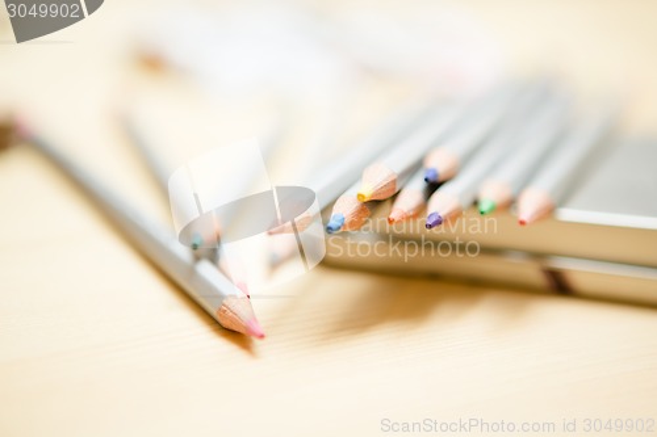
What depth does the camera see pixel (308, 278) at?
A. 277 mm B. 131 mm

A.

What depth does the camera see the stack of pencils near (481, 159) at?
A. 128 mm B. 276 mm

B.

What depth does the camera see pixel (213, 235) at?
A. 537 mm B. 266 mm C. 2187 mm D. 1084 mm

B.

